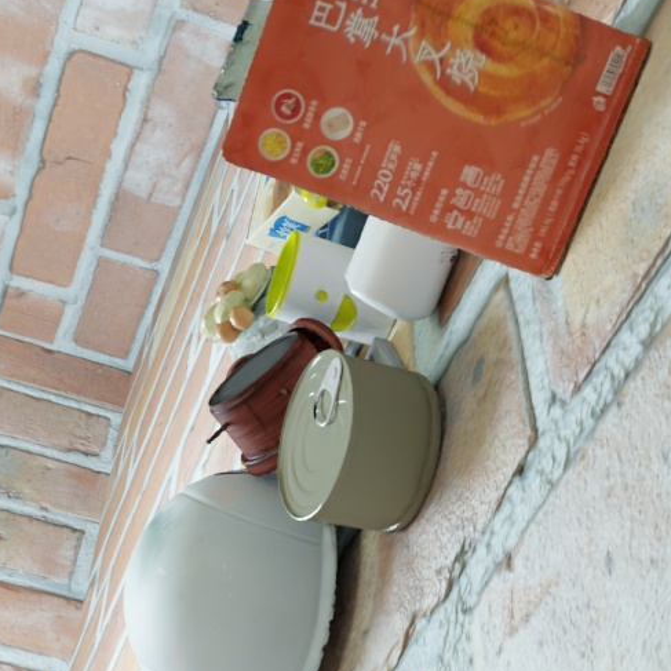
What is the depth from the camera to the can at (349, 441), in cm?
94.3
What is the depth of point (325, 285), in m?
1.110
